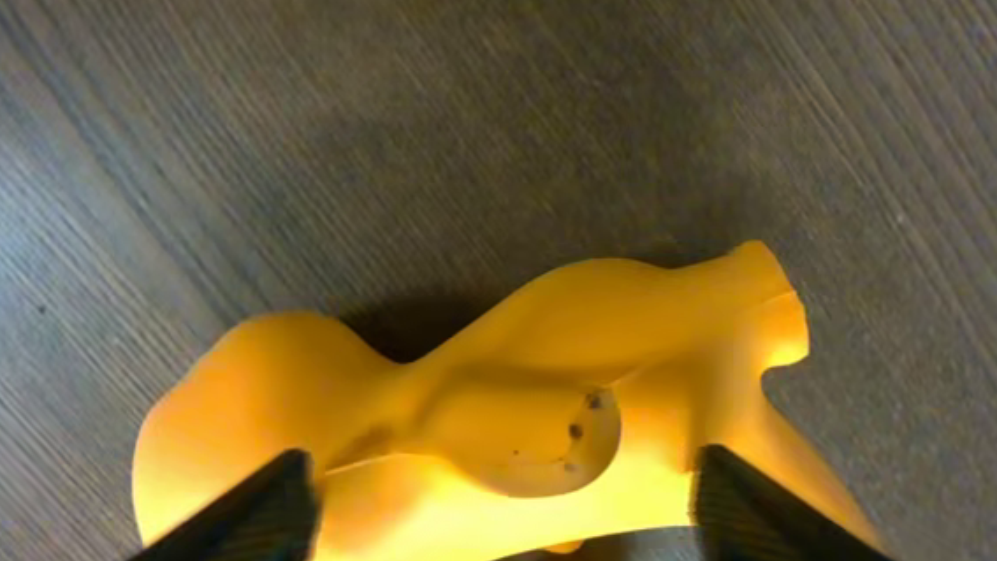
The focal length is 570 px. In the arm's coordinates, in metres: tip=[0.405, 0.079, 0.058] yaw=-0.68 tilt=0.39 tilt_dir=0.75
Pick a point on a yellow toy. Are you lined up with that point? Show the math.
Yellow toy: at (498, 449)
Where the gripper would land: (503, 477)
Error right in the image ≈ -0.001 m
Error up in the image ≈ 0.007 m
Image right, in the arm's axes = (cos(yaw), sin(yaw)) = (cos(-0.68), sin(-0.68)) = (0.778, -0.629)
Image up, in the arm's axes = (-sin(yaw), cos(yaw)) = (0.629, 0.778)
Move = error right * image right + error up * image up = -0.001 * (0.778, -0.629) + 0.007 * (0.629, 0.778) = (0.004, 0.006) m
Goal = tip + move = (0.405, 0.079) + (0.004, 0.006) = (0.409, 0.085) m
Length of the move = sqrt(0.004^2 + 0.006^2) = 0.007 m
Lined up (within 0.02 m)? 0.007 < 0.02, so yes
